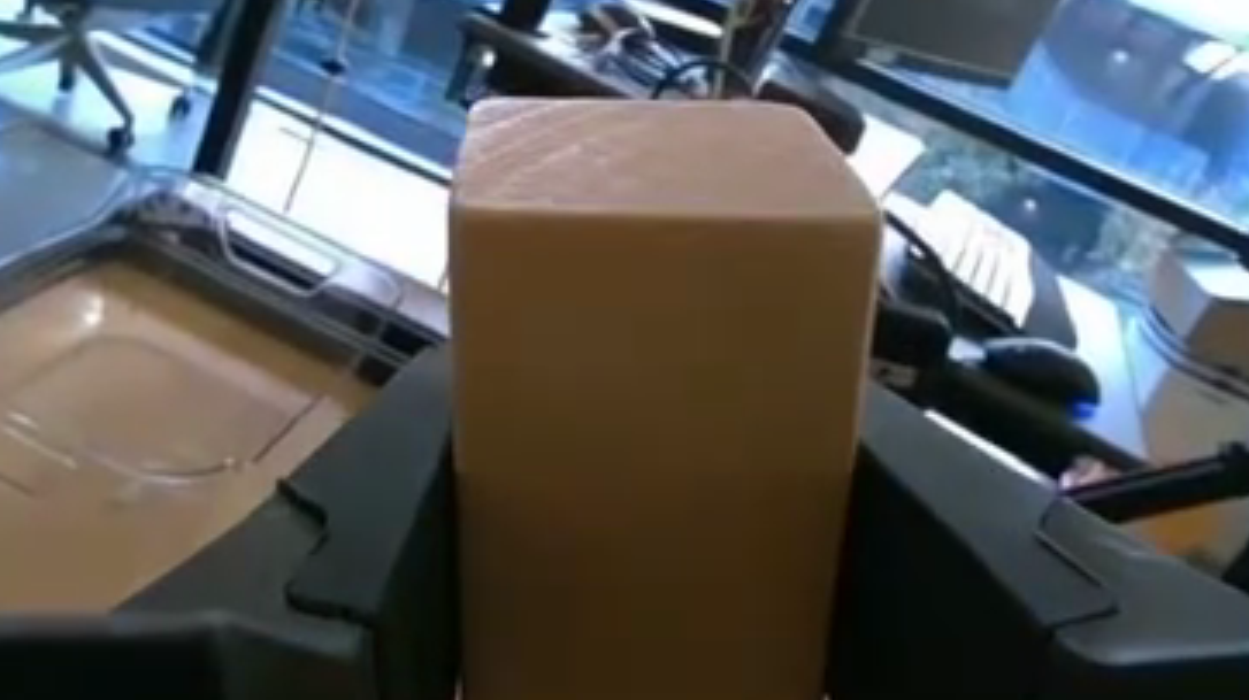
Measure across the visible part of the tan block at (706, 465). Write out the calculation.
True size ≈ 2.9 cm
Opposite edges: (457, 465), (850, 465)
Apparent size = 850 - 457 = 393 px
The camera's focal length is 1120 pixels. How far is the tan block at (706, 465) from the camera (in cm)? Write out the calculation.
Distance from the camera = focal length · true size / apparent size = 1120 · 2.9 / 393 = 8.3 cm
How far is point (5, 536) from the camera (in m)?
0.502
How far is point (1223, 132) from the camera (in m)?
3.384
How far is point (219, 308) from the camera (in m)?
0.755
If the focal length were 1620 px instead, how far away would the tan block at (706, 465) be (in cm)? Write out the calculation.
Distance from the camera = focal length · true size / apparent size = 1620 · 2.9 / 393 = 12.0 cm
